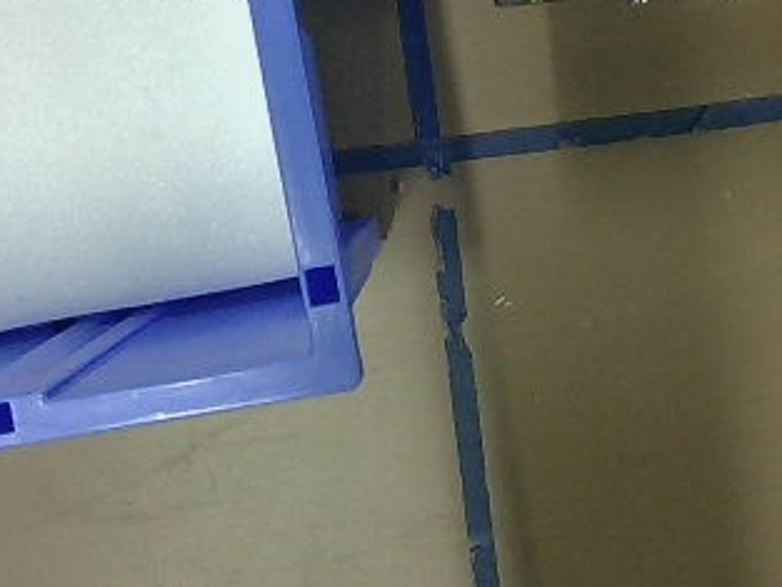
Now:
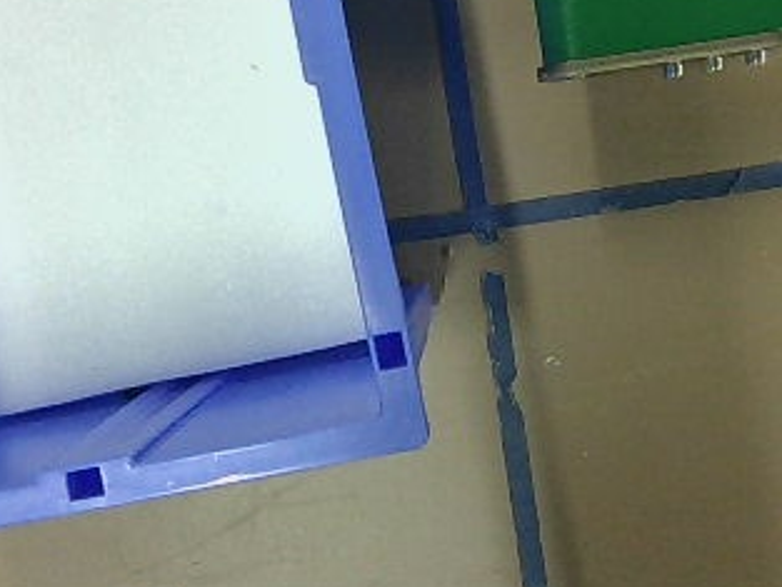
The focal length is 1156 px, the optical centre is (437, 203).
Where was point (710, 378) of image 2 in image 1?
[667, 322]
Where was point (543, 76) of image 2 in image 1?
[499, 0]
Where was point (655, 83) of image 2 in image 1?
[618, 11]
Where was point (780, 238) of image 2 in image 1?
[745, 179]
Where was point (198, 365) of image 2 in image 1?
[130, 298]
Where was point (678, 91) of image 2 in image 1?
[642, 19]
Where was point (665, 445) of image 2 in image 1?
[619, 391]
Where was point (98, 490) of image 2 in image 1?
[8, 426]
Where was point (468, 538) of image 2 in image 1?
[412, 482]
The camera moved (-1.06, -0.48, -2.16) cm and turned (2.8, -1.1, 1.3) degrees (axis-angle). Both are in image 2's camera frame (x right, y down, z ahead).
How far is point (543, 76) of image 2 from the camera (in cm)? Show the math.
Same point in image 1: (499, 0)
Lens distortion: small
Without the rotation = (499, 0) rotated by (-2.8, 1.1, -1.3) degrees = (517, 56)
Disparity in x = 517 - 543 = -26 px
Pixels from centre = 517 - 437 = 80 px
Depth = (focal length * move right - pixels from centre * move ahead) / disparity = (1156 * (-1.06) - 80 * (-2.16)) / (-26) = (-1225.36 - (-172.8)) / (-26) = -1052.56 / (-26) = 40.5 cm
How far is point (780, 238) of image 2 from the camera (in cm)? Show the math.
Same point in image 1: (745, 179)
Lens distortion: small
Without the rotation = (745, 179) rotated by (-2.8, 1.1, -1.3) degrees = (769, 228)
Disparity in x = 769 - 780 = -11 px
Pixels from centre = 769 - 437 = 332 px
Depth = (focal length * move right - pixels from centre * move ahead) / disparity = (1156 * (-1.06) - 332 * (-2.16)) / (-11) = (-1225.36 - (-717.12)) / (-11) = -508.24 / (-11) = 46.2 cm
